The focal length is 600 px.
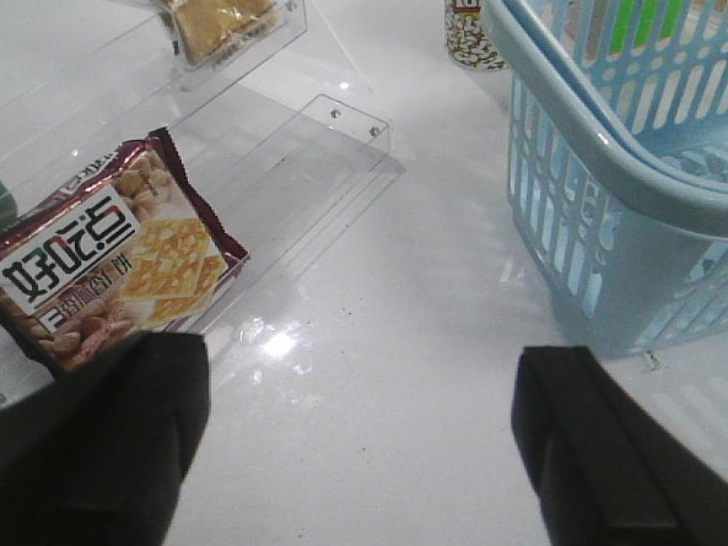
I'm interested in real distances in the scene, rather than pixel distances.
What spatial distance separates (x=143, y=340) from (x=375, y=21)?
2.058 feet

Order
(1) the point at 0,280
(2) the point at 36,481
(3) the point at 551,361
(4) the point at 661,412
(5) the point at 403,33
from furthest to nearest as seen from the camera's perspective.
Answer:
(5) the point at 403,33 → (4) the point at 661,412 → (1) the point at 0,280 → (3) the point at 551,361 → (2) the point at 36,481

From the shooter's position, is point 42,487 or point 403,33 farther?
point 403,33

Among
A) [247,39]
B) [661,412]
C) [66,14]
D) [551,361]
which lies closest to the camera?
[551,361]

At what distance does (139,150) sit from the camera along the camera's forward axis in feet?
1.198

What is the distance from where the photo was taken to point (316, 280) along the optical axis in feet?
1.494

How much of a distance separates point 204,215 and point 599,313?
0.871 feet

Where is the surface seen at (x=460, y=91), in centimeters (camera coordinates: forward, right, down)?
(57.7, 9.4, -17.6)

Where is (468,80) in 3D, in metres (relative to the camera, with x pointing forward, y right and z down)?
(0.586, 0.103, -0.190)

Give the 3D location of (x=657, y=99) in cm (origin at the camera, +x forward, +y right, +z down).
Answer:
(46.3, 22.8, -13.4)

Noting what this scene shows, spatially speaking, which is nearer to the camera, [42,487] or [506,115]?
[42,487]

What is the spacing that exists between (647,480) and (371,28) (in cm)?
64.7

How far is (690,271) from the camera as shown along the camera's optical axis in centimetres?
30.0

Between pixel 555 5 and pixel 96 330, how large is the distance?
1.150 ft

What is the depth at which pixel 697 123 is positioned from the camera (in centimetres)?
49.1

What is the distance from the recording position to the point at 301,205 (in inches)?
19.77

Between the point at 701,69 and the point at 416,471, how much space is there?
1.192ft

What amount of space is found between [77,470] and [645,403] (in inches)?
14.94

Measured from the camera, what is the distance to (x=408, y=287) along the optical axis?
446 millimetres

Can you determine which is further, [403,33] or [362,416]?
[403,33]

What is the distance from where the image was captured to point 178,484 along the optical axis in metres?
0.099

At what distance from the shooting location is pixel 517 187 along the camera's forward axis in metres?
0.436

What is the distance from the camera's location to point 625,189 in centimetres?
25.5
